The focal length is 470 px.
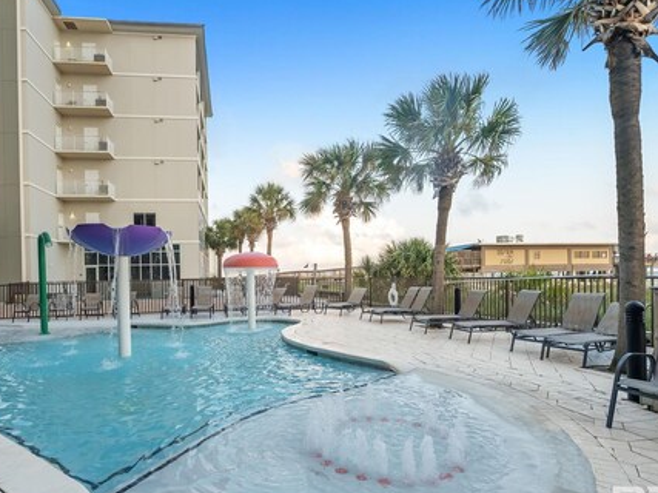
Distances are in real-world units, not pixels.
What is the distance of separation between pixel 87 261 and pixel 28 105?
9124 mm

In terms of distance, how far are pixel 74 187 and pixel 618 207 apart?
92.3 feet

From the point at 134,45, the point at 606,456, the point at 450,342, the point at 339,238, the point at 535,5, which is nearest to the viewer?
the point at 606,456

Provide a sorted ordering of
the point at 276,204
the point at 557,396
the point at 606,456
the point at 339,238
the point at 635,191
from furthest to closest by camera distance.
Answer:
1. the point at 276,204
2. the point at 339,238
3. the point at 635,191
4. the point at 557,396
5. the point at 606,456

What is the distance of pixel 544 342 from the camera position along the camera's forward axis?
7560 mm

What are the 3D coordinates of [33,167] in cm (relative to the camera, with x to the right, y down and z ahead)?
(-1558, -419, 2341)

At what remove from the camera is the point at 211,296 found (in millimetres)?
15144

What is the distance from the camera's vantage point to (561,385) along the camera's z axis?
581 centimetres

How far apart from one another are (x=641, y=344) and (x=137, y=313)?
13809 millimetres

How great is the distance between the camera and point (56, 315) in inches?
572

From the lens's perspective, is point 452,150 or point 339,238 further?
point 339,238

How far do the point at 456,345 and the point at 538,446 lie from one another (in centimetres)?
533

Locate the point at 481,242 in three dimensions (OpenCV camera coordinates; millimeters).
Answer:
(14624, -312, 48403)

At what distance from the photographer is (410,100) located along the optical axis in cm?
1250

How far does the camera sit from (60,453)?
3.70 m

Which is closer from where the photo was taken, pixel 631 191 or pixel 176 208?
pixel 631 191

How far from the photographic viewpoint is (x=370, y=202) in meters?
21.4

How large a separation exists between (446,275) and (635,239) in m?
9.03

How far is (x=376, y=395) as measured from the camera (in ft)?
18.3

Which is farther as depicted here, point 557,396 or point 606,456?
point 557,396

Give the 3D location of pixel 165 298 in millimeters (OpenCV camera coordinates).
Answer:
(-7369, 2330, 20548)

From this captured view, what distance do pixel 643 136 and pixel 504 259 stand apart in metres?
44.4

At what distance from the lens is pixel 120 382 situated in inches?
247
